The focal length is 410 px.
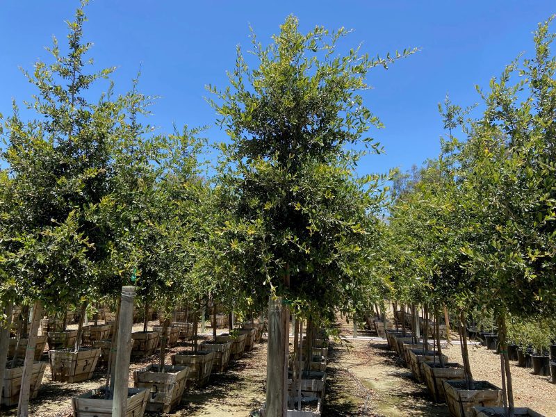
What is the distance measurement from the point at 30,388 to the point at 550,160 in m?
10.4

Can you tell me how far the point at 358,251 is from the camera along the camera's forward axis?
480 centimetres

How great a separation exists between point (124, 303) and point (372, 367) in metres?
12.6

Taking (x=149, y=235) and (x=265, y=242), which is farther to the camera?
(x=149, y=235)

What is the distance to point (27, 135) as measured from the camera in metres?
6.11

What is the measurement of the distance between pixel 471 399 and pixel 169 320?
20.8ft

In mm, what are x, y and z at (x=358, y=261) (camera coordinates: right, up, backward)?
(960, -630, -4828)

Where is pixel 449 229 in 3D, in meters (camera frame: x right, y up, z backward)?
(2.82, -0.35, -6.71)

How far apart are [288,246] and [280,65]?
2497mm

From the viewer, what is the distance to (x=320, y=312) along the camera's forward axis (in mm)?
5230

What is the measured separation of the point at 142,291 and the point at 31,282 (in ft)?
7.01

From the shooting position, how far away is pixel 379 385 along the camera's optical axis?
11.6 metres

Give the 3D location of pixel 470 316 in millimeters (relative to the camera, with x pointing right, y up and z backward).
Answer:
(3473, -1946, -7336)

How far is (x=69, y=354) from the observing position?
1045 cm

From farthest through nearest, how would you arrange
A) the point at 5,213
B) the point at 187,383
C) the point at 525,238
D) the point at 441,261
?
the point at 187,383 → the point at 441,261 → the point at 5,213 → the point at 525,238

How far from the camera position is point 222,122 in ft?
19.2

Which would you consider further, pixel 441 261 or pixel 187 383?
pixel 187 383

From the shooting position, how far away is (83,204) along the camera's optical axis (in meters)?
5.74

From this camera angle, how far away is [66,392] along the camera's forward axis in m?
9.56

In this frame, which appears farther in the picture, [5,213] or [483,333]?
[483,333]

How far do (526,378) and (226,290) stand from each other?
35.6 feet

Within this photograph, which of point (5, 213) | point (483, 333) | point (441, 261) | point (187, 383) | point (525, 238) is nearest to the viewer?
point (525, 238)

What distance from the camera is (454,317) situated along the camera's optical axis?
304 inches
